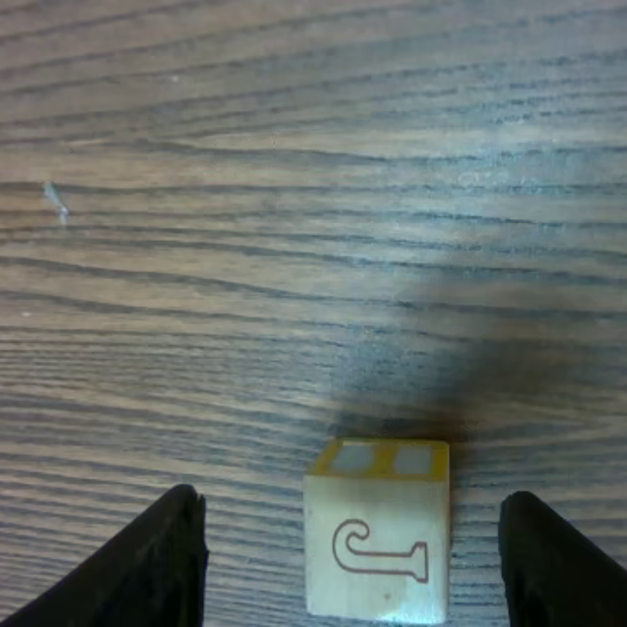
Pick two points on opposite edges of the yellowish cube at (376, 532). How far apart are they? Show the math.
Actual span ≈ 2.9 cm
Edge pixels: (305, 532), (448, 532)
Apparent span = 448 - 305 = 143 px
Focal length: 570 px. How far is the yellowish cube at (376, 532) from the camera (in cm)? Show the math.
Depth = focal length × actual span / apparent span = 570 × 2.9 / 143 = 11.6 cm
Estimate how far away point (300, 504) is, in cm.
14.9
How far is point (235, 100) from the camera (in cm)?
14.8
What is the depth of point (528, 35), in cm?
13.5
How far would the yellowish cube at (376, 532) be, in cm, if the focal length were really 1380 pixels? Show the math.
Depth = focal length × actual span / apparent span = 1380 × 2.9 / 143 = 28.0 cm
